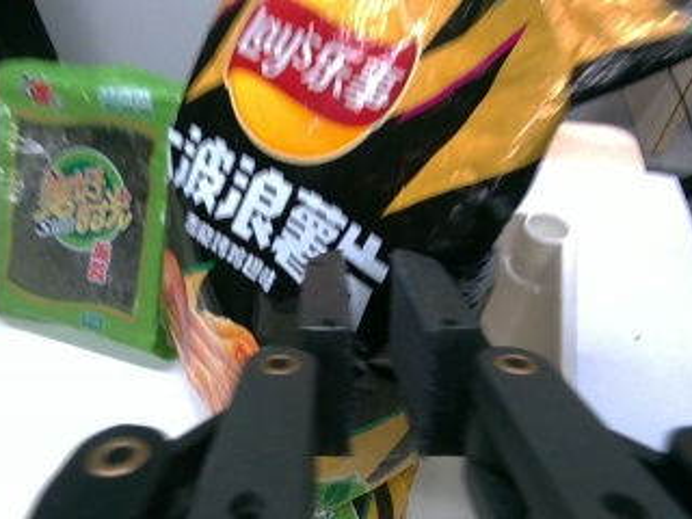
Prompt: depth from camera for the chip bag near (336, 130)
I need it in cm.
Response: about 11.3 centimetres

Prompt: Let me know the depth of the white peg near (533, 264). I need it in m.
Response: about 0.191 metres

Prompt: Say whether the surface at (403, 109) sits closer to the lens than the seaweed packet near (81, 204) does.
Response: yes

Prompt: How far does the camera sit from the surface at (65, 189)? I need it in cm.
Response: about 22.7 centimetres

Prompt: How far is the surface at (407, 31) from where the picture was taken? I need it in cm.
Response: about 10.3 centimetres

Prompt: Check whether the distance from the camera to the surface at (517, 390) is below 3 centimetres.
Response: no

